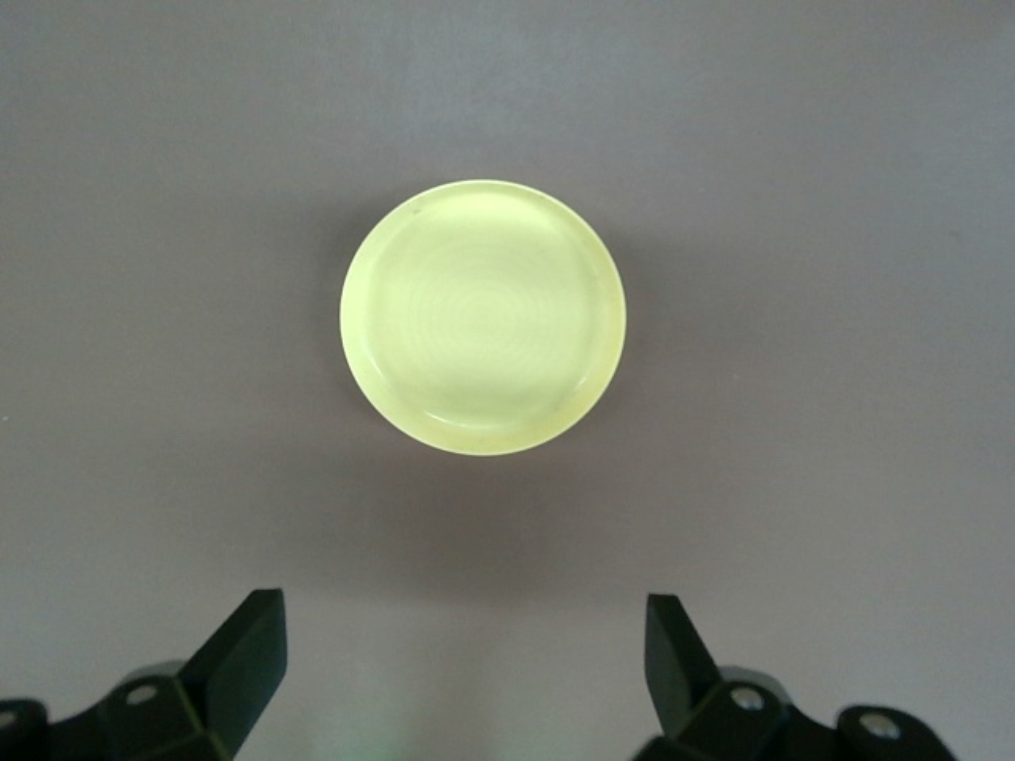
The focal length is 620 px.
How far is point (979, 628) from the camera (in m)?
0.519
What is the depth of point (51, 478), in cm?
44.3
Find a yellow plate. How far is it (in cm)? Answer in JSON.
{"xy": [484, 316], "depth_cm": 41.3}
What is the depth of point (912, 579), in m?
0.499
